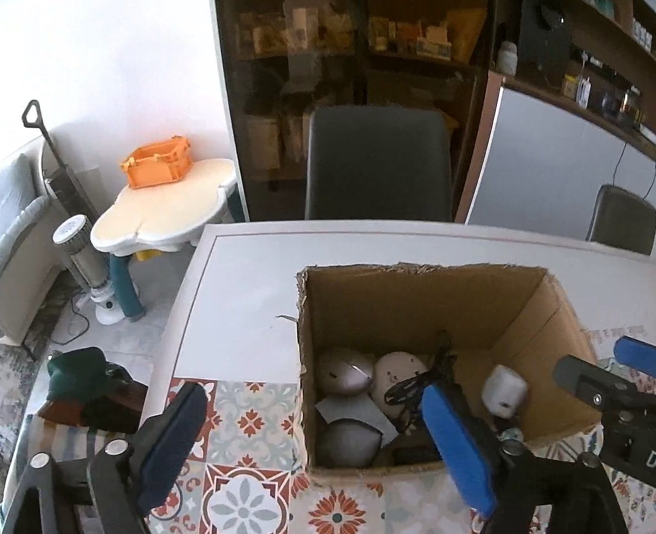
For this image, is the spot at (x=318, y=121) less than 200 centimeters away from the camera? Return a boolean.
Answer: true
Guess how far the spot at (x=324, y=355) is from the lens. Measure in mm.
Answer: I'd estimate 286 millimeters.
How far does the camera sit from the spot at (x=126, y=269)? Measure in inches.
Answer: The depth is 42.3 inches.
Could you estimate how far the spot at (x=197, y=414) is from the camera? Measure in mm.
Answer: I'd say 92 millimeters.
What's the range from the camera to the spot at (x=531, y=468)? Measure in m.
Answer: The depth is 0.058 meters.
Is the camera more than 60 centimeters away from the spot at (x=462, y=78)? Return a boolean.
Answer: true
